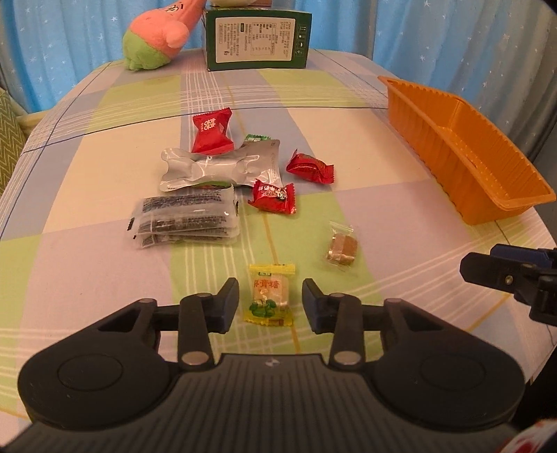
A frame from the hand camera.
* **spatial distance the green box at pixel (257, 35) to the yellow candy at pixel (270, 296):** 468 millimeters
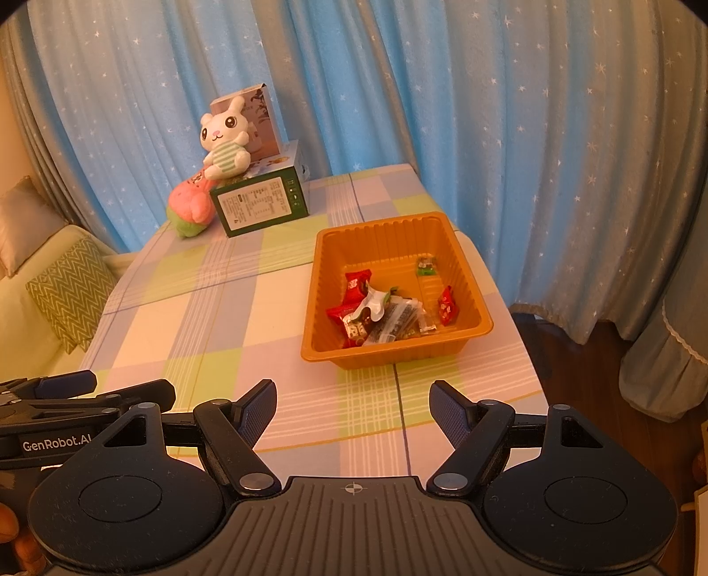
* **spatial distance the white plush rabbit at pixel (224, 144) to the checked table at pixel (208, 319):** 397 millimeters
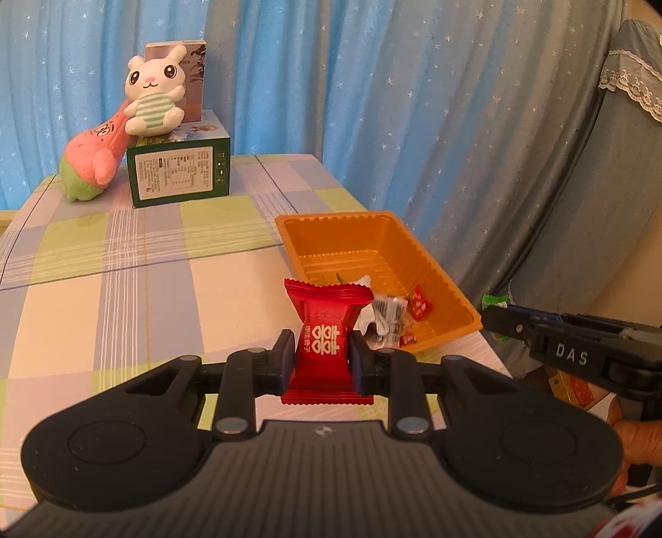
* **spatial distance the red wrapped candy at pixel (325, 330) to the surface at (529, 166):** 1287 millimeters
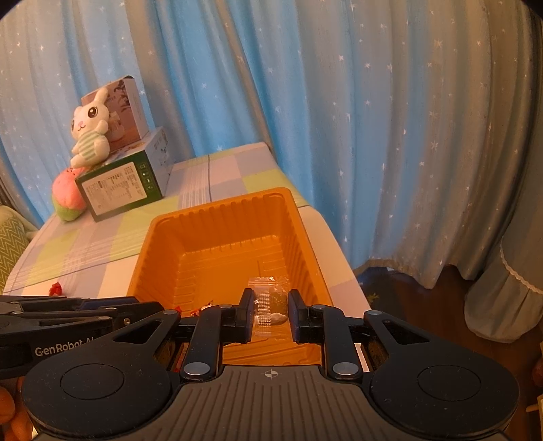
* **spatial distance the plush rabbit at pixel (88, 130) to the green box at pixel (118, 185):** 163 millimeters
